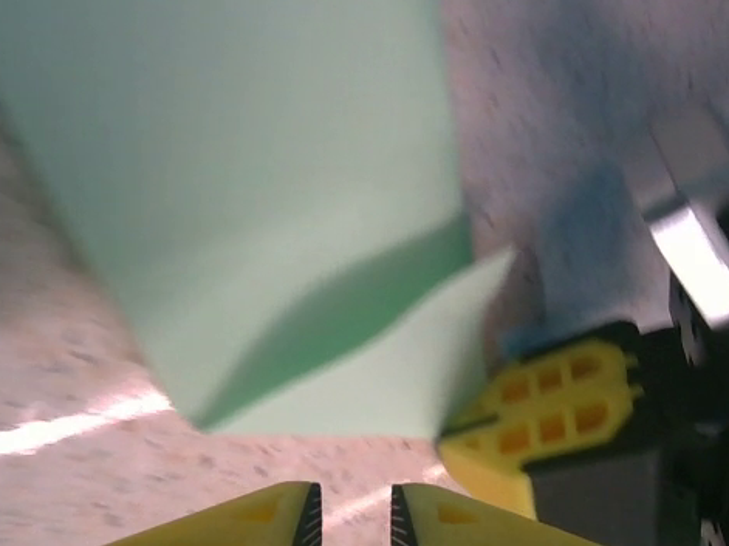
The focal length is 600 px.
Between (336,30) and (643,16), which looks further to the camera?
(643,16)

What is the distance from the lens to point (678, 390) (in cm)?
15.9

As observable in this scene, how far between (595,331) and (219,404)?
11.9 cm

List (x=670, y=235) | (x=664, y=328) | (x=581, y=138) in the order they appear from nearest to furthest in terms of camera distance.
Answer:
(x=670, y=235)
(x=664, y=328)
(x=581, y=138)

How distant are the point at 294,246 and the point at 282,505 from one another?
0.249 ft

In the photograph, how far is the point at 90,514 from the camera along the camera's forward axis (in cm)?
13.0

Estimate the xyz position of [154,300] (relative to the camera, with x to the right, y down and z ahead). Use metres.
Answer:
(-0.045, 0.006, 0.126)

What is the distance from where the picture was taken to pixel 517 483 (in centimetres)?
16.7

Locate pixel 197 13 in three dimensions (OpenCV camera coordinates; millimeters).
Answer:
(-32, -50, 116)

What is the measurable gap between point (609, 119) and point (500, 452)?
0.117 m

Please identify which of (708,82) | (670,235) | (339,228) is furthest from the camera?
(708,82)

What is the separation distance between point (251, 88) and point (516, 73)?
8.4cm

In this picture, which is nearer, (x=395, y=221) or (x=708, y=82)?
(x=395, y=221)

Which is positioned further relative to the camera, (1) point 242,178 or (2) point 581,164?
(2) point 581,164

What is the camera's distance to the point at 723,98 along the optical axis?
9.96 inches

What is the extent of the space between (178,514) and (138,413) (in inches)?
1.24

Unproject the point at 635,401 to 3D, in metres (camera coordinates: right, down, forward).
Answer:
(0.073, 0.035, 0.163)

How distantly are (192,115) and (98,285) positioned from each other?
39 mm

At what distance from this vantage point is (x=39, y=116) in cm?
10.4

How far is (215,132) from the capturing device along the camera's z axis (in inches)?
4.89

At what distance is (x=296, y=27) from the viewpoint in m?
0.129

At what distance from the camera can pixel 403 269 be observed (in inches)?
6.61

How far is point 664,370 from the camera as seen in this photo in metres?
0.166
